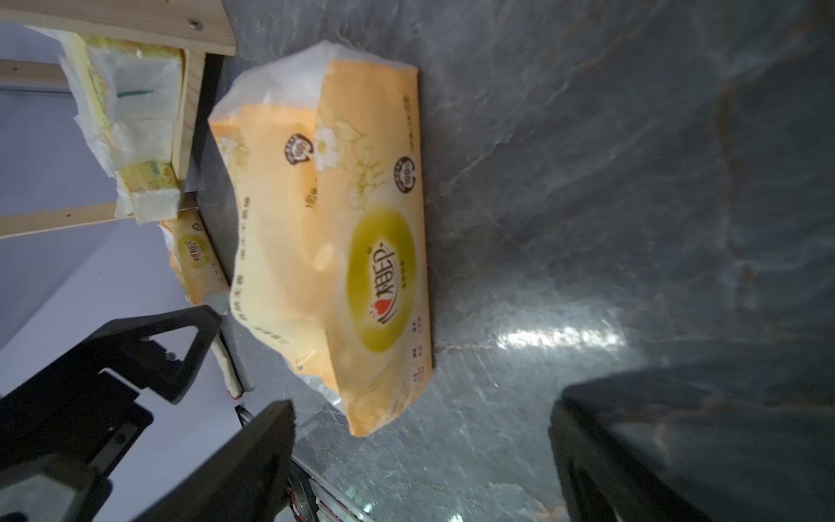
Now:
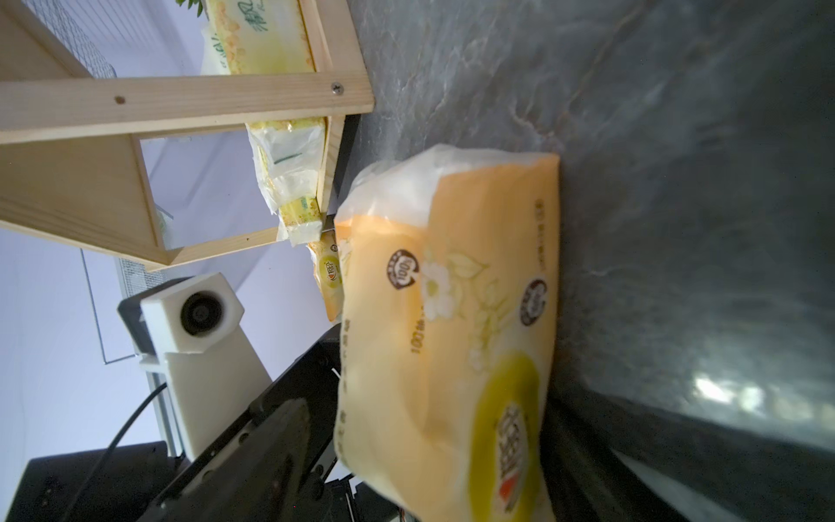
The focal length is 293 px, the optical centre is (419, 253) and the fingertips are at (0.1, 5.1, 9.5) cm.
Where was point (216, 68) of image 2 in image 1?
out of view
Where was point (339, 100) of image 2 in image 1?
[198, 35]
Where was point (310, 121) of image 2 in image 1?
[164, 52]
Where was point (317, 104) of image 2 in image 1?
[172, 33]
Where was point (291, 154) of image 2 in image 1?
[140, 89]
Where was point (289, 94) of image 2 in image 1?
[139, 16]
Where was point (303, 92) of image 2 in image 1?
[155, 17]
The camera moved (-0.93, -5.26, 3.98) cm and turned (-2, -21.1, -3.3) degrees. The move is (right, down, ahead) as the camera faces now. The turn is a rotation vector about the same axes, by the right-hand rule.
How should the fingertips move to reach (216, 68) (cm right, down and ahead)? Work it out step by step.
Same point in image 1: out of view, so can't triangulate
Estimated depth ≈ 18.4 cm
Right of the camera ≈ -12.8 cm
Down from the camera ≈ -10.8 cm
Offset = (right, down, depth) − fingertips = (-12.8, -10.8, 18.4) − (0.1, 5.1, 9.5) = (-12.9, -15.9, 8.9) cm
Between the fingers? no
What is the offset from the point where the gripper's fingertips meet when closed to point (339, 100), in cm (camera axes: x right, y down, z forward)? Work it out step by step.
Same point in image 1: (198, 35)
Lens distortion: small, but non-square pixels can throw off triangulation
Estimated depth ≈ 15.9 cm
Right of the camera ≈ -4.3 cm
Down from the camera ≈ -7.7 cm
Offset = (right, down, depth) − fingertips = (-4.3, -7.7, 15.9) − (0.1, 5.1, 9.5) = (-4.4, -12.8, 6.4) cm
Between the fingers? no
